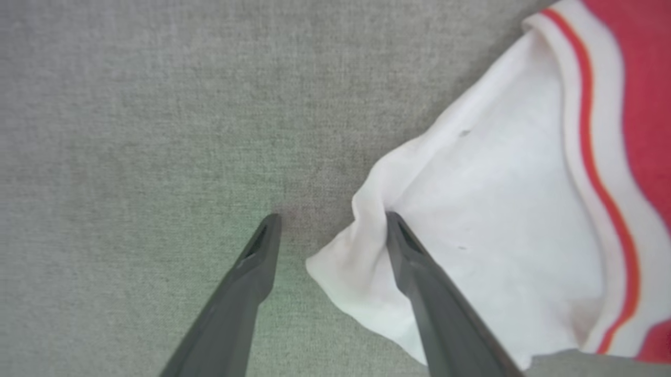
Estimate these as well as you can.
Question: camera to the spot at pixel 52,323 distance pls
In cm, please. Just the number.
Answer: 11.3

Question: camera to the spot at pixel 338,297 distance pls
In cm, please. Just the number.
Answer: 10.2

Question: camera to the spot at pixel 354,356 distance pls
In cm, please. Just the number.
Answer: 12.3

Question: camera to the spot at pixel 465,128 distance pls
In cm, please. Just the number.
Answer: 9.4

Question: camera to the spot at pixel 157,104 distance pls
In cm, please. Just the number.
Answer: 9.7

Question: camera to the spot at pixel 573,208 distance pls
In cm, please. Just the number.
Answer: 10.4

